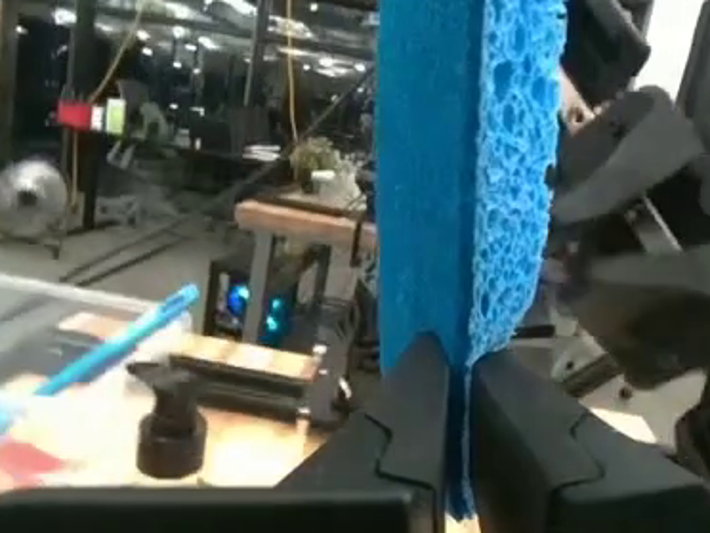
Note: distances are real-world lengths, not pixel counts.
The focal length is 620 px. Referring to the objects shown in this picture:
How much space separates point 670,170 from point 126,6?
4922 mm

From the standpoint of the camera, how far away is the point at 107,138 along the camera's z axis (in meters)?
4.082

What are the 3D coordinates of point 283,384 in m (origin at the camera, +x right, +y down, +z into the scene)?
(-0.077, 0.130, 0.690)

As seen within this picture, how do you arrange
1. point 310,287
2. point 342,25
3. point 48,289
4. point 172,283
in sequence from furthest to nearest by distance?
point 342,25 → point 172,283 → point 310,287 → point 48,289

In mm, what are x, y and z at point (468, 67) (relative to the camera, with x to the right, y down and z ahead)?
(17, -29, 89)

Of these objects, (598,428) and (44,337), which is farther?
(44,337)

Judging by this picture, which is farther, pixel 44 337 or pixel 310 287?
pixel 310 287

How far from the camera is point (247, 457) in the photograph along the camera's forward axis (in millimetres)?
575

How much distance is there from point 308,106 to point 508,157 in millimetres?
4420

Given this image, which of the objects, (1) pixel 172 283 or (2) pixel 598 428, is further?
(1) pixel 172 283

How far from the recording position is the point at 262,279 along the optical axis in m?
2.040

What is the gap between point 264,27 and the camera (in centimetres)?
432.7

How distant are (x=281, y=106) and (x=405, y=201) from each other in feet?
14.599

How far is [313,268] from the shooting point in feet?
9.786

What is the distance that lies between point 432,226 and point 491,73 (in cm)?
2.6

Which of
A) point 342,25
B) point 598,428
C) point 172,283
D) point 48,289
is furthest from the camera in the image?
point 342,25

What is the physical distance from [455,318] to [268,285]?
6.587 feet

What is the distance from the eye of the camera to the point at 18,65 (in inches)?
183.33

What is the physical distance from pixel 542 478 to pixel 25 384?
0.569 meters

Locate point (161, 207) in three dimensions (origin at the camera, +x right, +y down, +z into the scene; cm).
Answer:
(-141.1, -43.7, 464.2)

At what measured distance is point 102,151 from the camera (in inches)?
164.89

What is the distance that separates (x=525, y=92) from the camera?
0.305 ft

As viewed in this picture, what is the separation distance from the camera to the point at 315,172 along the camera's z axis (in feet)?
7.590
